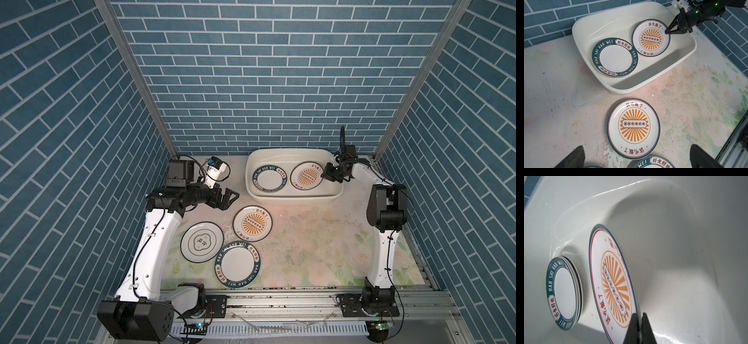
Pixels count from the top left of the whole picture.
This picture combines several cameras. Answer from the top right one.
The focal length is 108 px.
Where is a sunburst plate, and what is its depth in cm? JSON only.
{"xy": [650, 38], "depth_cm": 51.8}
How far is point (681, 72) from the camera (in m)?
0.51
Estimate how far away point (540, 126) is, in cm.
31.9
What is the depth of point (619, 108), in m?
0.38
